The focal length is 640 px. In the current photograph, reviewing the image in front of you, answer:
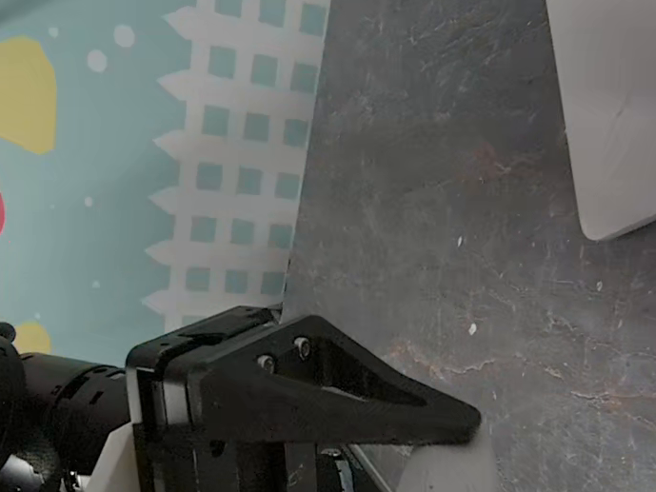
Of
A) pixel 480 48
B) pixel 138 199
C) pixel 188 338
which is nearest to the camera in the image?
pixel 188 338

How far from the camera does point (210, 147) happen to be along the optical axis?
29.82 inches

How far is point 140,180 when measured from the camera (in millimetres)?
733

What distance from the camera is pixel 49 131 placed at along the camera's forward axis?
2.244 feet

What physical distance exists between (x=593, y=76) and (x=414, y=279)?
0.199m

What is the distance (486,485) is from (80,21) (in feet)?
2.130

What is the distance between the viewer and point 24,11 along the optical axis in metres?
0.652

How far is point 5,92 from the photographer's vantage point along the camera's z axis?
0.660m

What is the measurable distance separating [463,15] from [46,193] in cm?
46.4

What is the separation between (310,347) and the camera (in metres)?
0.198

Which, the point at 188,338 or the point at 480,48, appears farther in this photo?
the point at 480,48

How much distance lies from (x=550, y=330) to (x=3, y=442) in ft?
0.944

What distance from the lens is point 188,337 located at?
0.207m

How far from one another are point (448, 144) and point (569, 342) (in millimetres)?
176

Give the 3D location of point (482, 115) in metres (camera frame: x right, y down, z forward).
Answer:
(0.103, -0.078, 0.448)

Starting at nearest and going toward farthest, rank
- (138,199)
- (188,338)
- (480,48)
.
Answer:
(188,338), (480,48), (138,199)

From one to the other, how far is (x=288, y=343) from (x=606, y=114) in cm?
22.6

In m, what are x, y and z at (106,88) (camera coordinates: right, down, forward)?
(-0.235, -0.150, 0.697)

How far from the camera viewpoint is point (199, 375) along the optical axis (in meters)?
0.180

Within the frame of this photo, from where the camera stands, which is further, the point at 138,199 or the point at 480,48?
the point at 138,199

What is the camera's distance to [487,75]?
1.464ft

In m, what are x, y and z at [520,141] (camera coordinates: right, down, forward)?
(0.118, -0.057, 0.411)

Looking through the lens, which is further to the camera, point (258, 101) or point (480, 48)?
point (258, 101)
